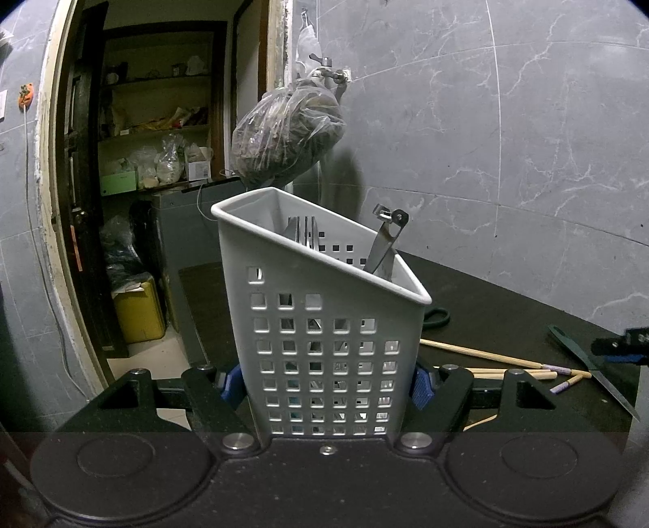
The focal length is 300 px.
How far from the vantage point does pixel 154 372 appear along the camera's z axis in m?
1.287

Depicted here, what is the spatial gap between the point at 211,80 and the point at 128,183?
0.848m

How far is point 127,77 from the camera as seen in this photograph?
1297mm

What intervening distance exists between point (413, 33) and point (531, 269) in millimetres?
546

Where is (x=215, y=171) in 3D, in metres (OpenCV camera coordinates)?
(-0.712, -0.685, 1.736)

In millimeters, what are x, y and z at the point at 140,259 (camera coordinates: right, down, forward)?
(-1062, -113, 1474)

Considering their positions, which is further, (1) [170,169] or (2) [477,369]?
(1) [170,169]

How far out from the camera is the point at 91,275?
1.188 metres

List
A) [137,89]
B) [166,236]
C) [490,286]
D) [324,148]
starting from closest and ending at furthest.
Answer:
[490,286], [324,148], [166,236], [137,89]

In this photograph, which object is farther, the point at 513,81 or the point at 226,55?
the point at 226,55

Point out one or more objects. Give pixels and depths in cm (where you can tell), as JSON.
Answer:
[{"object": "green-handled knife", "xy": [585, 359]}, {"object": "dark countertop", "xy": [507, 300], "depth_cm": 43.1}]

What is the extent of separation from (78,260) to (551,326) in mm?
1779

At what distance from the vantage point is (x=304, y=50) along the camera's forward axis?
26.78 inches

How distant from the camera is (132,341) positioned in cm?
147.4

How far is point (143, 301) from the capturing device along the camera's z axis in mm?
1435

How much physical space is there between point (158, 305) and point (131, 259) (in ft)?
1.012

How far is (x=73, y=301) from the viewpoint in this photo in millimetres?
647

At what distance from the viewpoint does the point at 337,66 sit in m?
0.715
